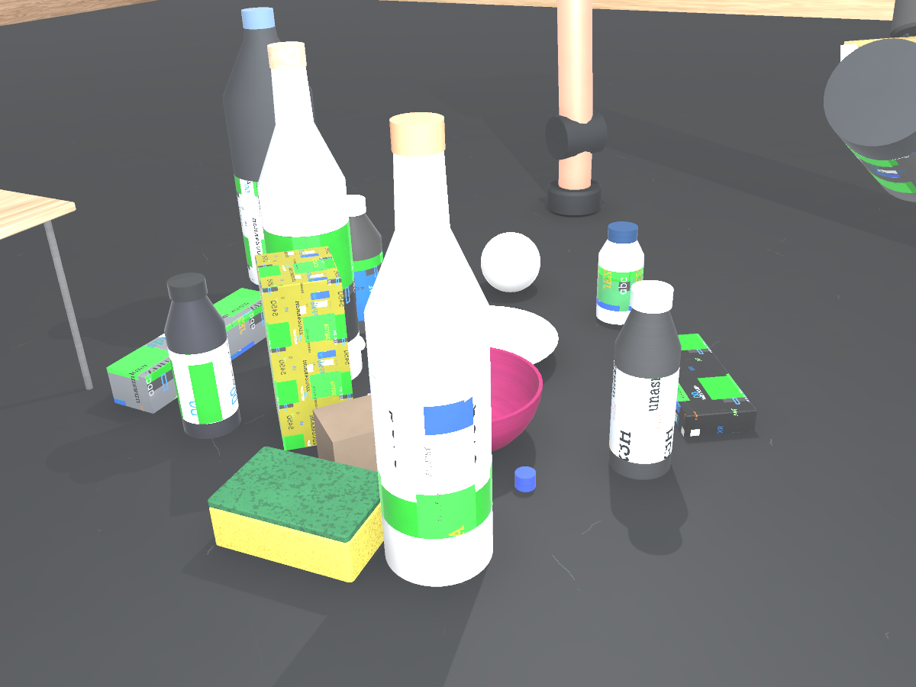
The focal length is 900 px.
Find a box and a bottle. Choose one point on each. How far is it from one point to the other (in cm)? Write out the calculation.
Box: at (304, 337), depth ≈ 70.2 cm
Bottle: at (200, 359), depth ≈ 72.9 cm
Difference across the image ≈ 9.1 cm
Depth difference = 72.9 - 70.2 = 2.7 cm
Total distance = √(difference across the image² + depth difference²) = √(9.1² + 2.7²) = 9.5 cm
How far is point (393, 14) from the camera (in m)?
3.11
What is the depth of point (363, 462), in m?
0.68
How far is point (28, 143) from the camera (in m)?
1.68
